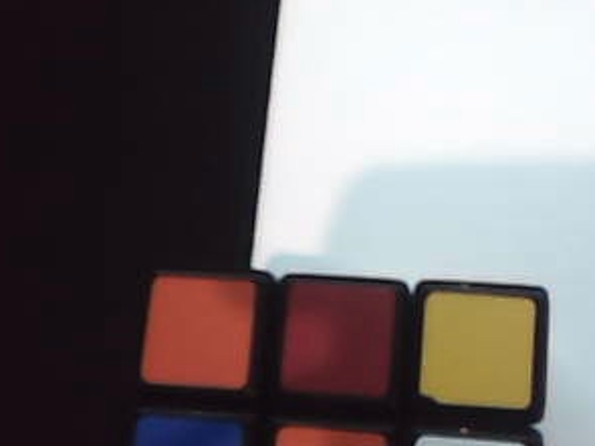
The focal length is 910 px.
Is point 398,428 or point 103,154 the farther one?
point 103,154

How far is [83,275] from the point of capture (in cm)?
19.7

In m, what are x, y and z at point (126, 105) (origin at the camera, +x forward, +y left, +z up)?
(0.202, 0.036, 0.025)

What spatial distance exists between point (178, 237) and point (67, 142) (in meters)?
0.03

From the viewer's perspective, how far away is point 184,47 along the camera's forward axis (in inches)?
7.97

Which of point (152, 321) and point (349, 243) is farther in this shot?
point (349, 243)

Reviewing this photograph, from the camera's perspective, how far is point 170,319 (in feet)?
0.44

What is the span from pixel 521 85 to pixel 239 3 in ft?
0.21

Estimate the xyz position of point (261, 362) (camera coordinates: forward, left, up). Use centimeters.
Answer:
(12.9, 0.5, -1.9)

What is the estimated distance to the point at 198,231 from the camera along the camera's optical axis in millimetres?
193

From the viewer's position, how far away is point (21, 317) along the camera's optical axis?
19.8cm

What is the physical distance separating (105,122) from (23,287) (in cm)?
3.9

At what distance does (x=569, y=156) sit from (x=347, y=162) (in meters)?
0.05

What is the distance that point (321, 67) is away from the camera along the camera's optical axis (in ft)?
0.65

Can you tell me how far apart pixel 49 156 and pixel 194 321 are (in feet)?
0.28

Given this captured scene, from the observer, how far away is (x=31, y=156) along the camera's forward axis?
0.20 metres

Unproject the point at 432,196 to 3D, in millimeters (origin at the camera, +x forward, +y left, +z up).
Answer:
(187, -28, 5)

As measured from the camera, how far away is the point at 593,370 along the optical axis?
17.3cm

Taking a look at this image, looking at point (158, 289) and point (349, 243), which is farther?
point (349, 243)

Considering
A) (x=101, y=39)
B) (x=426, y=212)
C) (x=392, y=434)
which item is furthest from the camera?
(x=101, y=39)

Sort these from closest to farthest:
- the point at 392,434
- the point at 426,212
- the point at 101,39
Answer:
the point at 392,434 < the point at 426,212 < the point at 101,39

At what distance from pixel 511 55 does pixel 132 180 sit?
8.4 cm

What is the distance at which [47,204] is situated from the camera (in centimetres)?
20.2
